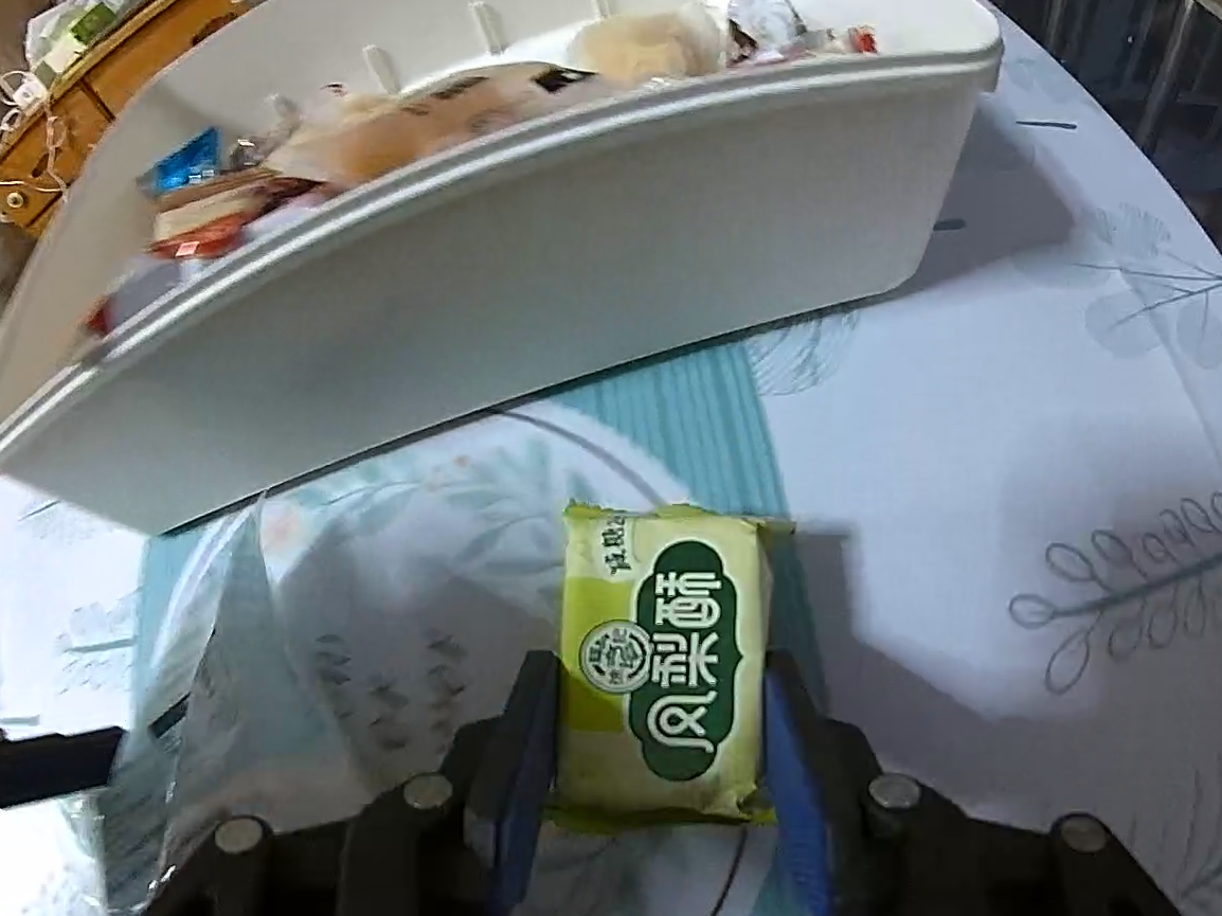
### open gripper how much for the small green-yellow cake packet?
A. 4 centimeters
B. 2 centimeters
A

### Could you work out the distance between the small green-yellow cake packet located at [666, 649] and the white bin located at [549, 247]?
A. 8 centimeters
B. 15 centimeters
A

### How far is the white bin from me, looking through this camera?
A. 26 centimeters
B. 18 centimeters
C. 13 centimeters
C

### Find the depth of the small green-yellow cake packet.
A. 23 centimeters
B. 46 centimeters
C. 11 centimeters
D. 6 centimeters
C

